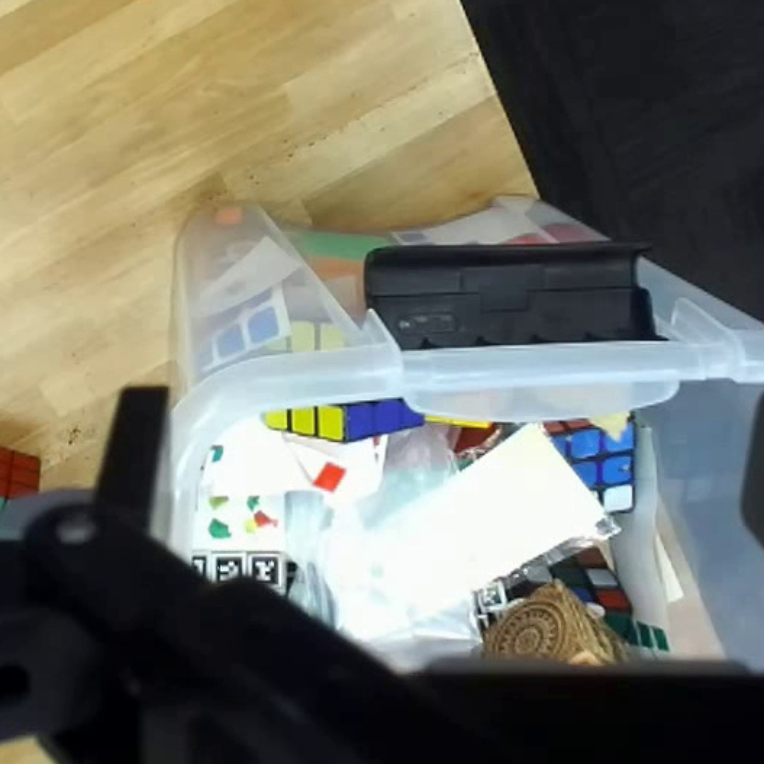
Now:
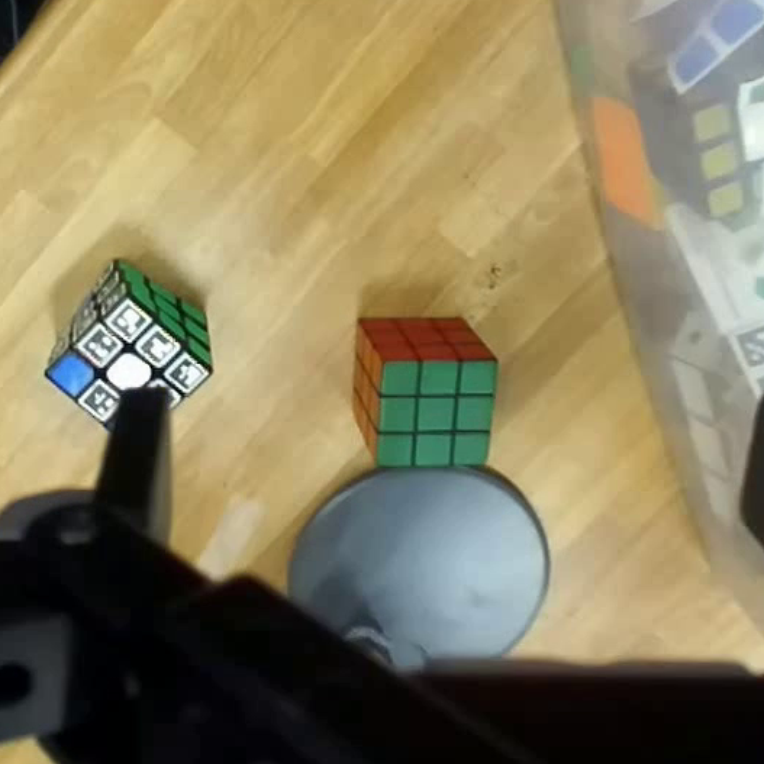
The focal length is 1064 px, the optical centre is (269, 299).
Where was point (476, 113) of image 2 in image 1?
[94, 310]
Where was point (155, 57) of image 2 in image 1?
out of view
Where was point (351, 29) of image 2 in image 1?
[13, 218]
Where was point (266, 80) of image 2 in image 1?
out of view
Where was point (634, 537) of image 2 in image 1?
hidden
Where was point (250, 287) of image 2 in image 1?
out of view
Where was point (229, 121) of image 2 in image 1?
out of view
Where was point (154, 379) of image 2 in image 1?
out of view
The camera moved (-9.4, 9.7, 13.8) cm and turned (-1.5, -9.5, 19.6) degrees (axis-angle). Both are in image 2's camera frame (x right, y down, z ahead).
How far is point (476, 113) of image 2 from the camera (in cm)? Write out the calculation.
Same point in image 1: (94, 310)
Lens distortion: small
With the camera's turn undone = (94, 310) rotated by (1.5, 9.5, -19.6) degrees = (278, 310)
Parallax in x = 278 - 476 = -198 px
Pixels from centre = 278 - 269 = 9 px
Depth = (focal length * move right - pixels from centre * move ahead) / parallax = (1064 * (-9.4) - 9 * 13.8) / (-198) = (-10001.6 - 124.2) / (-198) = -10125.8 / (-198) = 51.1 cm
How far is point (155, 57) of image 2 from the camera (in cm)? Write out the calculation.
Same point in image 1: out of view, so can't triangulate
Depth: about 48.5 cm
